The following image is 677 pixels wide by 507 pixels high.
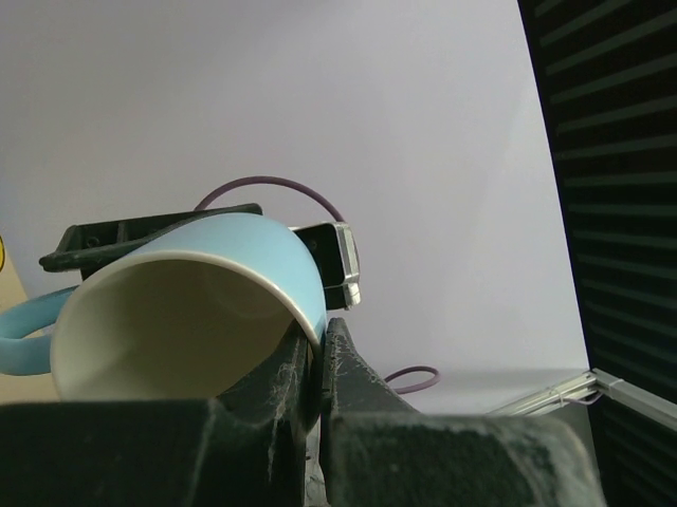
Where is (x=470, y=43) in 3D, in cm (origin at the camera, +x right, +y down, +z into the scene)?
(22.8, -38.6, 73.6)

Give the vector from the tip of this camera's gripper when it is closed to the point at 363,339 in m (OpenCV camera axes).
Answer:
(0.044, 0.128, 0.616)

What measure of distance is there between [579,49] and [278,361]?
2.509 m

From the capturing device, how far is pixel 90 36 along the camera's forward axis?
626 millimetres

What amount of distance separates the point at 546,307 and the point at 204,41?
0.804m

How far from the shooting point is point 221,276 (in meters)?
0.190

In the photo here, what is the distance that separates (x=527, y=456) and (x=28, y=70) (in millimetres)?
811

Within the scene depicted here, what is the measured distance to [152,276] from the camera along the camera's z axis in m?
0.154

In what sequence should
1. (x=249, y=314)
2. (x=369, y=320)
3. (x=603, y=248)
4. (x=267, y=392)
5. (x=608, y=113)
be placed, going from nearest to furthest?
(x=267, y=392) < (x=249, y=314) < (x=369, y=320) < (x=608, y=113) < (x=603, y=248)

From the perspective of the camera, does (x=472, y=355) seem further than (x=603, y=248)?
No

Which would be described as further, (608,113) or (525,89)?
(608,113)

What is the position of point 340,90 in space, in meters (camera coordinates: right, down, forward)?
(-0.006, -0.290, 0.712)

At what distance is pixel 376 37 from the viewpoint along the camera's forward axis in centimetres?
71.1

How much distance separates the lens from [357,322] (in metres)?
0.758

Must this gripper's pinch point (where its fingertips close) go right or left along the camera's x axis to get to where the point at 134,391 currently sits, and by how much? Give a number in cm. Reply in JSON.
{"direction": "left", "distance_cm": 6.4}

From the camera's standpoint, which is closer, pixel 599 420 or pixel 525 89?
pixel 525 89

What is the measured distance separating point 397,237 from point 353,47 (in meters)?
0.341

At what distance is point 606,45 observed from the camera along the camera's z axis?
6.199 feet

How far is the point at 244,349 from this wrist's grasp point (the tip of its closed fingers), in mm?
49

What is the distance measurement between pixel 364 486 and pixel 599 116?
254.9 centimetres

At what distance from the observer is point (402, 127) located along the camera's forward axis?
2.417 feet

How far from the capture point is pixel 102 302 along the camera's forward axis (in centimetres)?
12.9

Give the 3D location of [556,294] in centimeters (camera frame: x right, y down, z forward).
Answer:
(43.6, 7.6, 83.6)

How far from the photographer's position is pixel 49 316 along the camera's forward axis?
0.140 metres

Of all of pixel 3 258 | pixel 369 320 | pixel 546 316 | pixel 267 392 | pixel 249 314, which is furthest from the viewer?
pixel 546 316

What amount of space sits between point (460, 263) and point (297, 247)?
0.671m

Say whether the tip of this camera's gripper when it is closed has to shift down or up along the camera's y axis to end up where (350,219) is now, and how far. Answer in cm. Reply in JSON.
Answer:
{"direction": "up", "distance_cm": 9.3}
